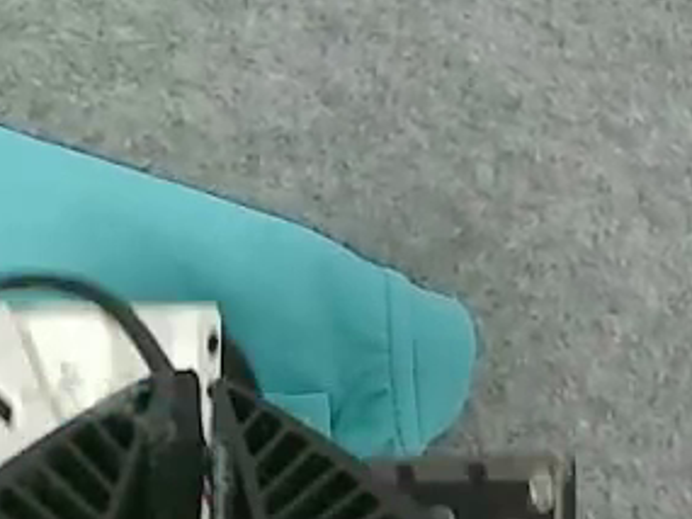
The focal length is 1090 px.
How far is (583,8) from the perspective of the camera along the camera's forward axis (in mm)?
447

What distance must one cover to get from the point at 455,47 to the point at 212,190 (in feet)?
0.39

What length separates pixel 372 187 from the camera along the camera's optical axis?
1.255ft

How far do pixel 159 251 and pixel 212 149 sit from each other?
0.04m

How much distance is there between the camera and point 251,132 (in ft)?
1.21

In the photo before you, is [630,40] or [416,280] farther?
[630,40]

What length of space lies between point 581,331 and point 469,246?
0.171ft

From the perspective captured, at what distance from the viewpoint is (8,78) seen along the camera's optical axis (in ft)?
1.11

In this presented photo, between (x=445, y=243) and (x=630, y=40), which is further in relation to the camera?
(x=630, y=40)

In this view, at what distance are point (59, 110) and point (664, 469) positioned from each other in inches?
9.64

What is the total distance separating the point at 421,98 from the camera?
1.319 feet

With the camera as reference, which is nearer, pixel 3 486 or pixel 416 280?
pixel 3 486

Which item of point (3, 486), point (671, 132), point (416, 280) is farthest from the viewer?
point (671, 132)

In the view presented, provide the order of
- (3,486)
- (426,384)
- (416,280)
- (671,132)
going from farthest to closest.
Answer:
(671,132) → (416,280) → (426,384) → (3,486)

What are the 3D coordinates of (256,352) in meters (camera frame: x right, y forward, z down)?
(-0.028, 0.338, 0.029)

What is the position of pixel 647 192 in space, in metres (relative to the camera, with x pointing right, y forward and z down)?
(0.117, 0.433, -0.026)

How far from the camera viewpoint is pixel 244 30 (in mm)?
379

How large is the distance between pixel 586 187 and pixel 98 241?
190 mm

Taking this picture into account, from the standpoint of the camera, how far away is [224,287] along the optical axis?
0.34 metres

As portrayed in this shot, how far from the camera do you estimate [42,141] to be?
0.34 metres

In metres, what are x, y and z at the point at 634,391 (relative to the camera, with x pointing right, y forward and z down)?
(0.104, 0.405, 0.048)

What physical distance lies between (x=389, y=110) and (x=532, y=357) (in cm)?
10.2

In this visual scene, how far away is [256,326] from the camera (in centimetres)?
34.1
